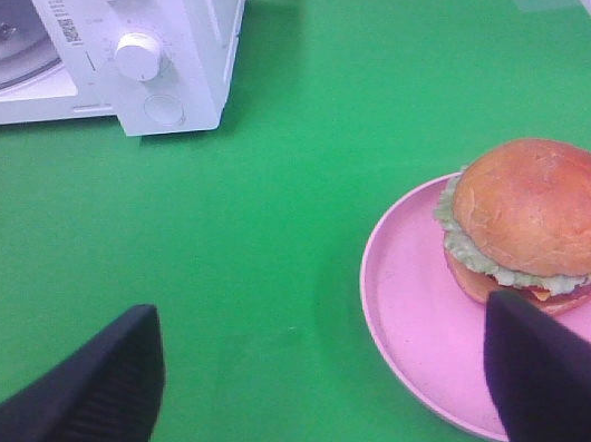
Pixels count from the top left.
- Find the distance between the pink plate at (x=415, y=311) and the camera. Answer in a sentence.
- The distance from the camera to the pink plate at (x=415, y=311) is 15.7 inches.
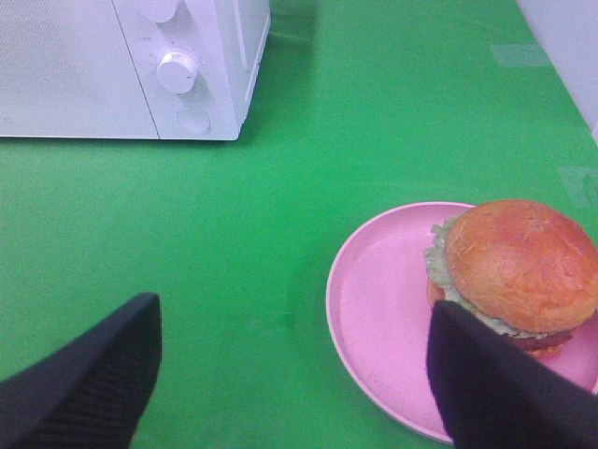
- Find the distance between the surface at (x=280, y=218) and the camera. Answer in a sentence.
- The distance from the camera to the surface at (x=280, y=218) is 18.1 inches.
